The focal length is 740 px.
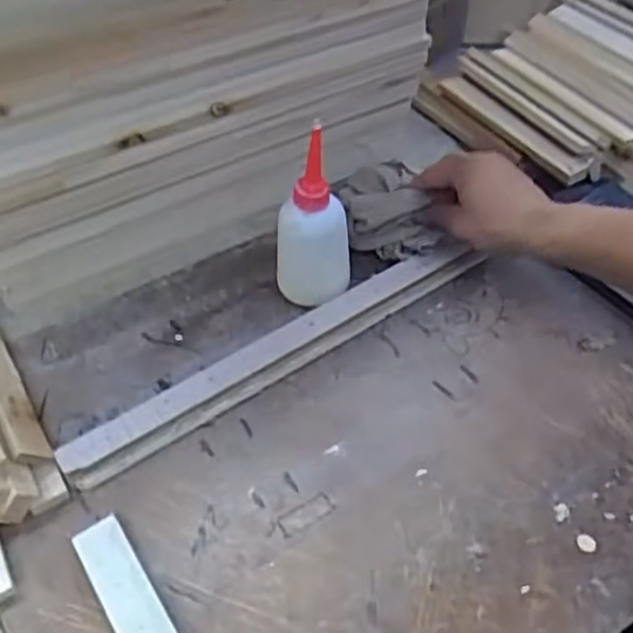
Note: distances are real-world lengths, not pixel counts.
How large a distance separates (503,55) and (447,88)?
0.082 m

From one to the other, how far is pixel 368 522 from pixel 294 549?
0.055 m

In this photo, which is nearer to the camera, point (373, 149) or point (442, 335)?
point (442, 335)

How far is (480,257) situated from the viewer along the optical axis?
2.216 ft

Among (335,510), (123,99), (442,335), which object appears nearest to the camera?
(335,510)

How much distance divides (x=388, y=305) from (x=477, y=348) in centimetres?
8.4

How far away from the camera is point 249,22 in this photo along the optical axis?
553 millimetres

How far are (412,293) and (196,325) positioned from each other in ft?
0.625

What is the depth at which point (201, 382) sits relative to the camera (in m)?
0.572

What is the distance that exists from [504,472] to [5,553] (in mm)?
352

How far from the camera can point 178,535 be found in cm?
50.8

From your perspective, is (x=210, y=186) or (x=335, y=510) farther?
(x=210, y=186)

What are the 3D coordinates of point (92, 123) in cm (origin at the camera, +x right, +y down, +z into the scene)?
(-16.8, -14.4, 55.5)

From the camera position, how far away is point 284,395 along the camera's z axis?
1.927 feet

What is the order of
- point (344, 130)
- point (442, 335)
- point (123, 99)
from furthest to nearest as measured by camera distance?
point (344, 130) > point (442, 335) > point (123, 99)

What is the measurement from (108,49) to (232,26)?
9.3 centimetres

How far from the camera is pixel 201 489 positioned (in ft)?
1.740

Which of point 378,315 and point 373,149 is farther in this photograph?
point 373,149

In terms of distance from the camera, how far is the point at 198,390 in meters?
0.569

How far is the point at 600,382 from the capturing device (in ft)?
1.958

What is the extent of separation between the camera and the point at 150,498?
522 millimetres

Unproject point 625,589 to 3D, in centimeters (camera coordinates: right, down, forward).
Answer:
(19.9, 17.5, 47.6)

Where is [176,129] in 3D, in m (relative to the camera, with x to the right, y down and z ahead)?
(-0.113, -0.151, 0.601)
